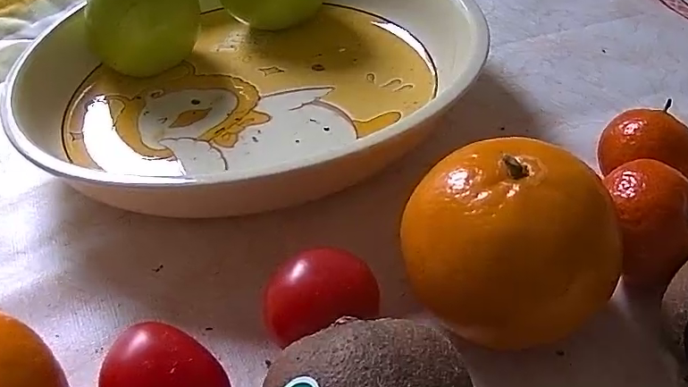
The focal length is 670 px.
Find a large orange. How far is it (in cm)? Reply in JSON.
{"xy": [507, 228], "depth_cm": 16.1}
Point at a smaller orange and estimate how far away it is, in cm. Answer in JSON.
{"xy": [657, 135], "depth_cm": 21.0}
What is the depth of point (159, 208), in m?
0.207
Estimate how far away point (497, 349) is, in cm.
18.0
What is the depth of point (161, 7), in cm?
26.2
